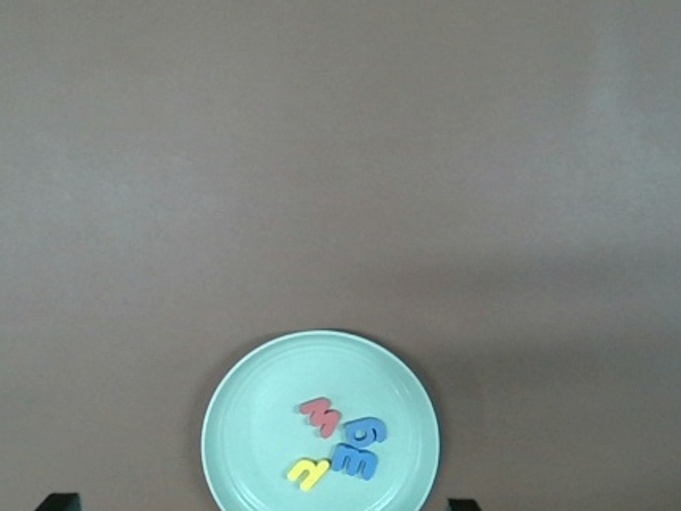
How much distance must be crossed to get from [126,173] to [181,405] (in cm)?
20.4

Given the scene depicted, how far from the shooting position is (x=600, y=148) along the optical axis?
1.774 ft

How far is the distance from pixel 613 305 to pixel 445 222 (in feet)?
0.540

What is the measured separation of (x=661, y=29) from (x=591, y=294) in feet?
0.749

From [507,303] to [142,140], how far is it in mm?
340

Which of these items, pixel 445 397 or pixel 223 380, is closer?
pixel 223 380

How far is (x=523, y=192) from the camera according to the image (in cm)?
53.7

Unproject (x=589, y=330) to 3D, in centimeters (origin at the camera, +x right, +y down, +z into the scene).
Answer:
(21.6, 6.6, 54.5)

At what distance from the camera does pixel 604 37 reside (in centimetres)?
53.8

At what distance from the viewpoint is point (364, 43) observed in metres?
0.524

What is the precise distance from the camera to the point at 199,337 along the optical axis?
52.2cm

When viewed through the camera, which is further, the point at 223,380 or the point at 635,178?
the point at 635,178

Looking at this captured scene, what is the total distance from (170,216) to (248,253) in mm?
73

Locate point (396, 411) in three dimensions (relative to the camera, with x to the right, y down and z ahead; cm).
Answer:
(4.8, 13.5, 52.7)

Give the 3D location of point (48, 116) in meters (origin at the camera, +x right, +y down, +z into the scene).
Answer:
(-0.244, -0.116, 0.507)

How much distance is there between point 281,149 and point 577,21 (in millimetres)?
268

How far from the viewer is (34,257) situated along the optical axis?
1.672ft

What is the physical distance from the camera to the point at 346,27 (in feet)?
1.716

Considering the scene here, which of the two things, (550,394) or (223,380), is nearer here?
(223,380)

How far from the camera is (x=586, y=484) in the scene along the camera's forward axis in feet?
1.803

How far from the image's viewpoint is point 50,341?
51.3cm
